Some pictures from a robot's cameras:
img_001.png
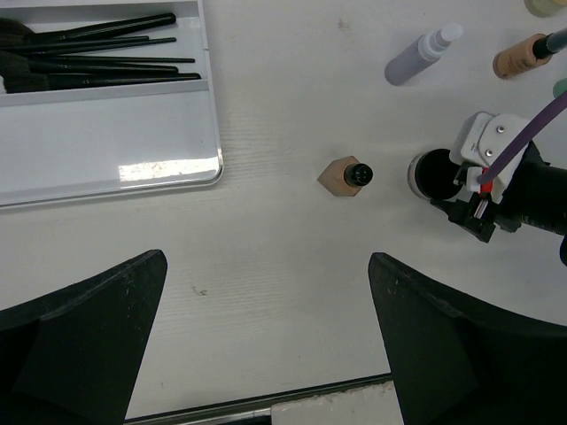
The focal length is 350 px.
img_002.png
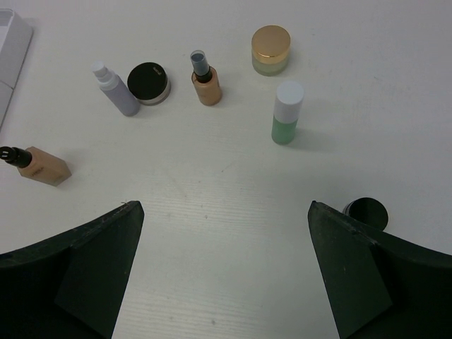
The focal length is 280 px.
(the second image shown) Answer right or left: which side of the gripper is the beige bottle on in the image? left
